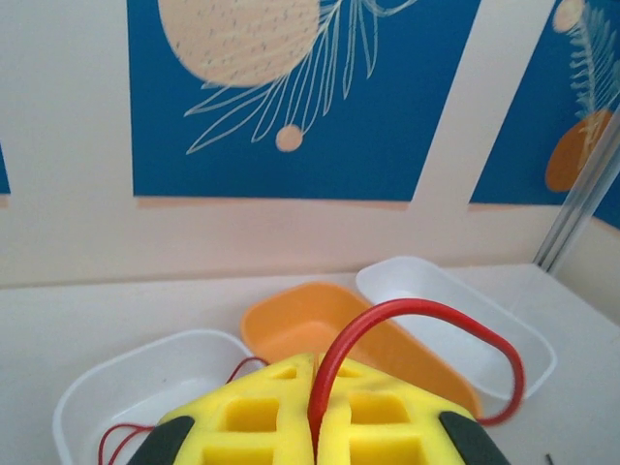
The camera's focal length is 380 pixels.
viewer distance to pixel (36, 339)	410mm.
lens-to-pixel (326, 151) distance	526mm.
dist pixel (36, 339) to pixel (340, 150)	429mm.
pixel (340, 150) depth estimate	533mm.
